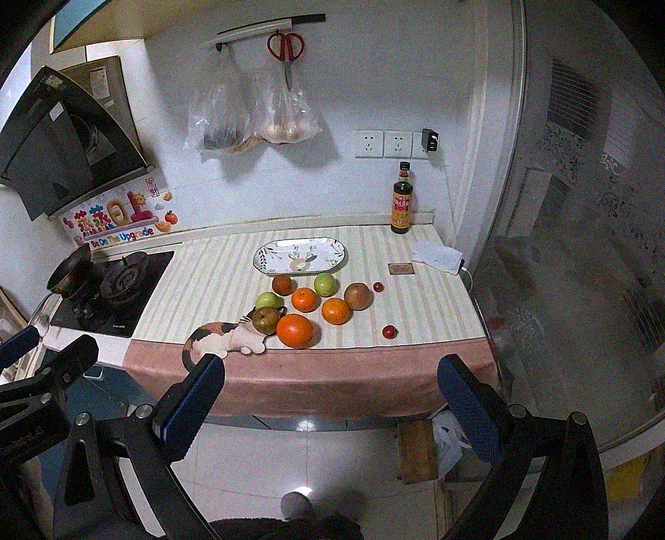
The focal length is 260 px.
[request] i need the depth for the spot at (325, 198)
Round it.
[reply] 82 cm
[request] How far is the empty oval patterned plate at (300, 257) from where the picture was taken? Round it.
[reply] 77 cm
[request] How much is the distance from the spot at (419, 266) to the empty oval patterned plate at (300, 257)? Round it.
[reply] 36 cm
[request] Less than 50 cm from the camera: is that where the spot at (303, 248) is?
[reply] no
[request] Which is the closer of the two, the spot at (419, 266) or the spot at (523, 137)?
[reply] the spot at (523, 137)
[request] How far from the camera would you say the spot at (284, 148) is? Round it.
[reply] 68 cm
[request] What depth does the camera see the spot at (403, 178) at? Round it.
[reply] 71 cm
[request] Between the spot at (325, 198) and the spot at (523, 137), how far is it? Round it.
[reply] 64 cm
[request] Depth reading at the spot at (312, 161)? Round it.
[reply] 72 cm
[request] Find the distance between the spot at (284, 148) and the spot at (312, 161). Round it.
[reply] 9 cm
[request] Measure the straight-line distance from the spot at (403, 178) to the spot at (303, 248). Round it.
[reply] 38 cm
